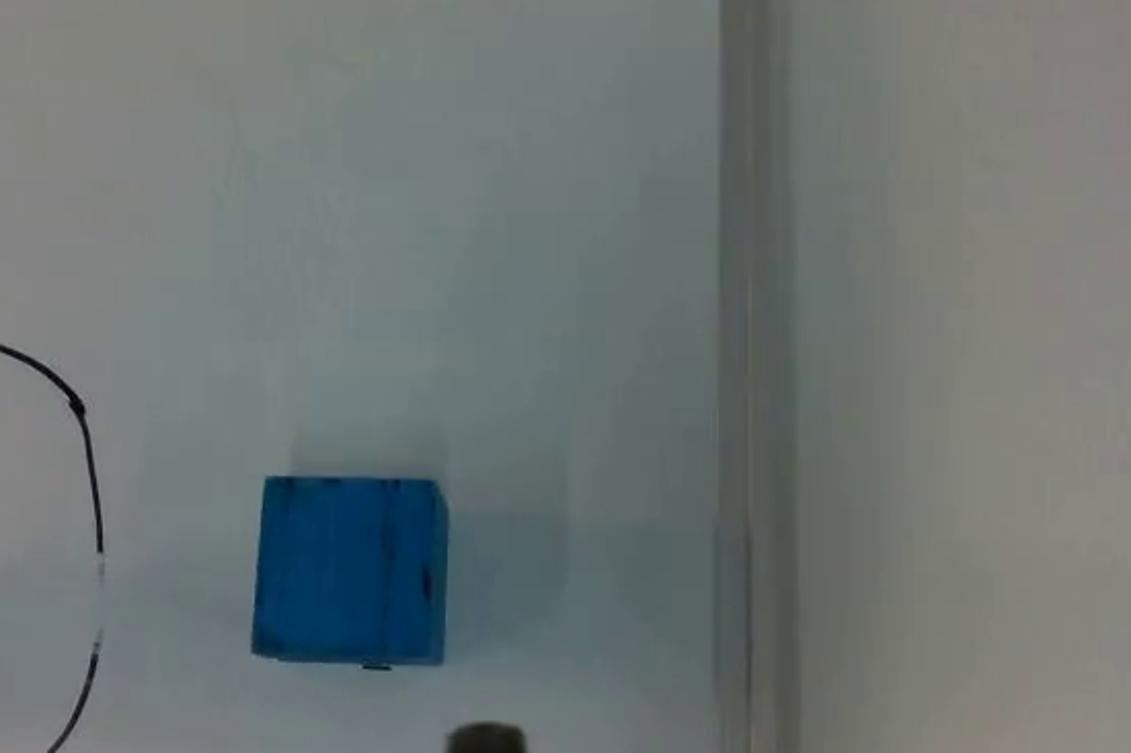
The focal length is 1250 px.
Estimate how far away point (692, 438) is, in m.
0.400
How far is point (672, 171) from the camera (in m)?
0.422
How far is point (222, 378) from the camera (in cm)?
41.5
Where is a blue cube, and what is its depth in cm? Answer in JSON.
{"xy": [354, 548], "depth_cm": 34.3}
